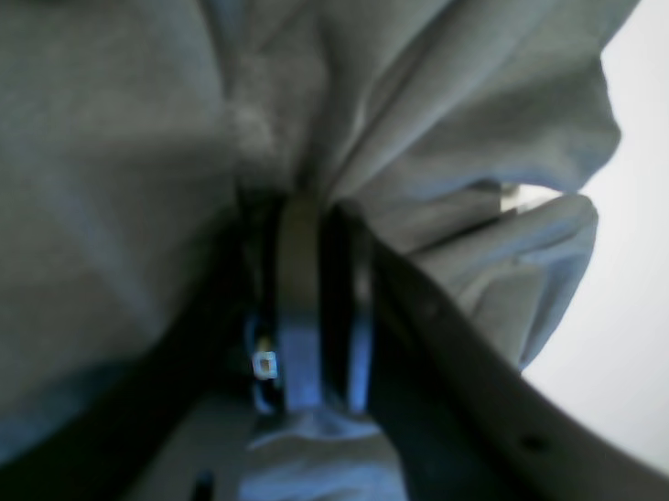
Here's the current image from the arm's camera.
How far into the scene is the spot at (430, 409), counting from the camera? I'd estimate 72 mm.
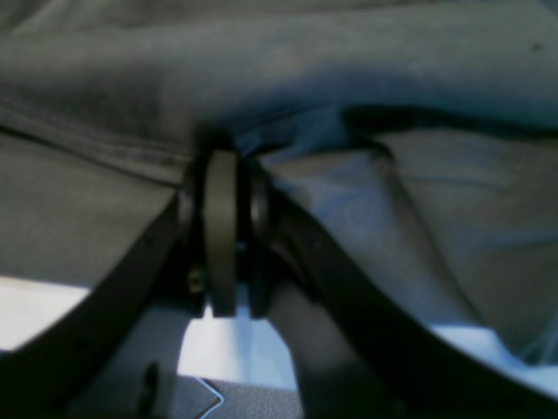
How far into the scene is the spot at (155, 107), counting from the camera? I'd estimate 109 mm.
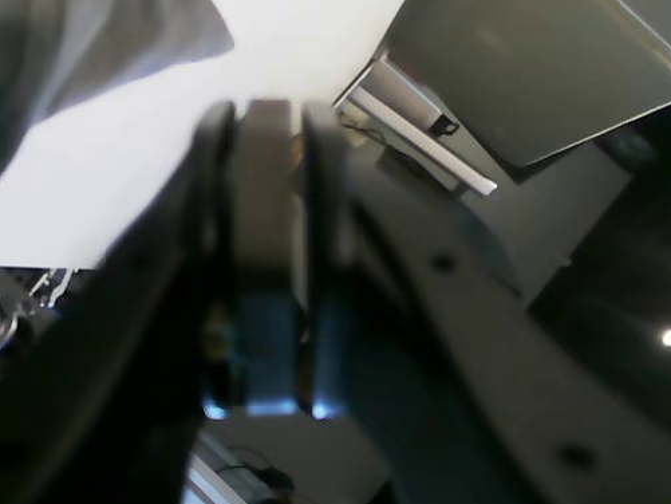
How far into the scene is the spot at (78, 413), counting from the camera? I'd estimate 64 mm.
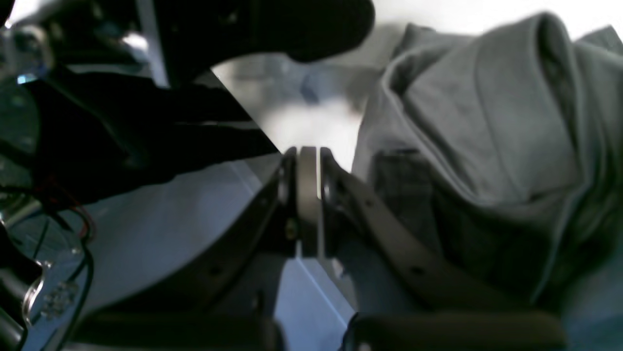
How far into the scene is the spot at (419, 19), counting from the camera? I'd estimate 177 mm.
